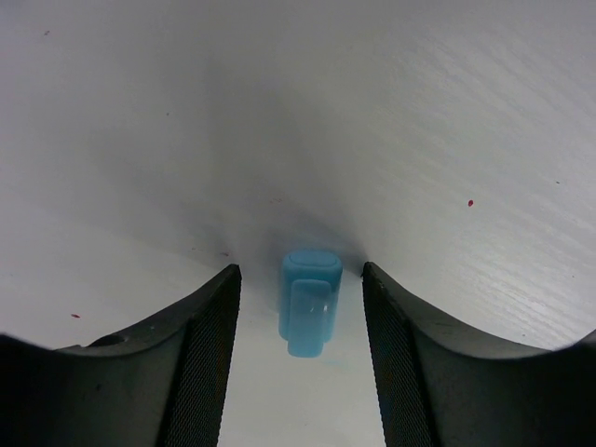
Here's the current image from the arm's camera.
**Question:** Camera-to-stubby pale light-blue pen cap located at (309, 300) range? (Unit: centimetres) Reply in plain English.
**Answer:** It's about 13.8 centimetres away.

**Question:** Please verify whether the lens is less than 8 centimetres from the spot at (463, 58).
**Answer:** No.

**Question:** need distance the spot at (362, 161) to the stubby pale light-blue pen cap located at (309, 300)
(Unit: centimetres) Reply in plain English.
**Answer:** ~5.5 centimetres

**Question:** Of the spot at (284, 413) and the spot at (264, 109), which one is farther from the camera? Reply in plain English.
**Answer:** The spot at (284, 413), I'd say.

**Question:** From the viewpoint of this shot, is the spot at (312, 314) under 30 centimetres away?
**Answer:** Yes.

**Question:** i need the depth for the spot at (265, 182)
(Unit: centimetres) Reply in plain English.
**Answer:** Roughly 13.2 centimetres from the viewpoint.

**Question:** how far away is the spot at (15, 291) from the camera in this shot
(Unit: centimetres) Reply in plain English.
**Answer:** Looks like 16.2 centimetres.

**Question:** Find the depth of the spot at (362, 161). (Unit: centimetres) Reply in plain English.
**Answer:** That's 12.7 centimetres.

